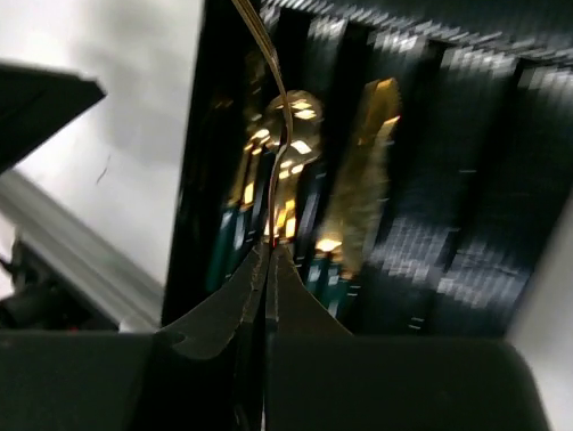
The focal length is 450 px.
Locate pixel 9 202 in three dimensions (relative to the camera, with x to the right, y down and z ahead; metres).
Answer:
(-0.347, -0.017, 0.557)

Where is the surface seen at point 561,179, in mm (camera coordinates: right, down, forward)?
(133, -17, 213)

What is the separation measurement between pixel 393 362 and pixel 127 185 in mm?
416

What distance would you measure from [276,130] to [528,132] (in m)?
0.145

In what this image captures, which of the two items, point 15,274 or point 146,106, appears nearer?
point 146,106

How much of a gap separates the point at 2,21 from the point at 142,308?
0.346 m

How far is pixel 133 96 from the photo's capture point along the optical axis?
383mm

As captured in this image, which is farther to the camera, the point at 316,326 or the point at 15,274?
the point at 15,274

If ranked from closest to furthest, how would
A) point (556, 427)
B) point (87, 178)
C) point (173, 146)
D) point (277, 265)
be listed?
1. point (277, 265)
2. point (556, 427)
3. point (173, 146)
4. point (87, 178)

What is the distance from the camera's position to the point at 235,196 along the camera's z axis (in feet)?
1.065

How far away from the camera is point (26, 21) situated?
0.448 meters

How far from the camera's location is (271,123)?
0.288 metres

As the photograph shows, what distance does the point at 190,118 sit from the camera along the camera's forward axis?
0.931 ft

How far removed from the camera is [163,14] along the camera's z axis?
1.125ft

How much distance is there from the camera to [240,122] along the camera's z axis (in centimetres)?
30.6

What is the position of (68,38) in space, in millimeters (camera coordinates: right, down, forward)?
(-207, -168, 416)

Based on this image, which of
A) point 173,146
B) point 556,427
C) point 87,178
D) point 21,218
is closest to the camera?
point 556,427

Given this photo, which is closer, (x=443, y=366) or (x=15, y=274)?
(x=443, y=366)

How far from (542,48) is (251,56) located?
166mm

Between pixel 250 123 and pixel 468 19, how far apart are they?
147 millimetres

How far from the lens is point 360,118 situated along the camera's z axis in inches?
10.05

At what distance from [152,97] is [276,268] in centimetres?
29.9

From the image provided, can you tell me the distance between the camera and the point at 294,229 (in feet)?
0.988
